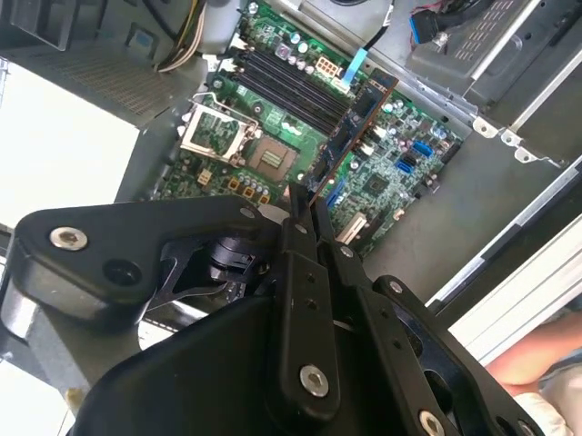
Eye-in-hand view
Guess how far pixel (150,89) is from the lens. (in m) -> Its depth is about 0.278 meters.
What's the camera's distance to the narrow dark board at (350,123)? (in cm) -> Close to 14.5 centimeters.
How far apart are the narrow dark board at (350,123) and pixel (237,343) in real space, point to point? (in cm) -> I'd say 10.2 centimeters.
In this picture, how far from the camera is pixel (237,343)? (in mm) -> Pixel (237,343) sits about 72 millimeters away.
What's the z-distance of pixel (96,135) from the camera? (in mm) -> I'd say 219 millimeters.
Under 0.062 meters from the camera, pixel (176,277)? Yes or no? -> No
